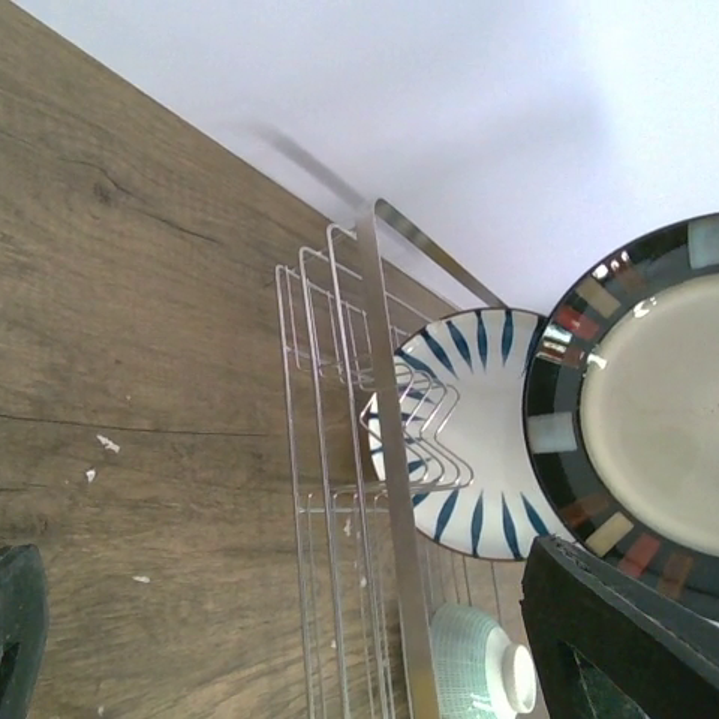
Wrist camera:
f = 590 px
<question>If this photo were flipped top-to-bottom, on which side would the plate near (x=640, y=388) appear, right or left?
A. right B. left</question>
<answer>A</answer>
<question>Panning which way, right or left, would be sensible if you want the plate near (x=640, y=388) centred in the shot?
A. right B. left</question>
<answer>A</answer>
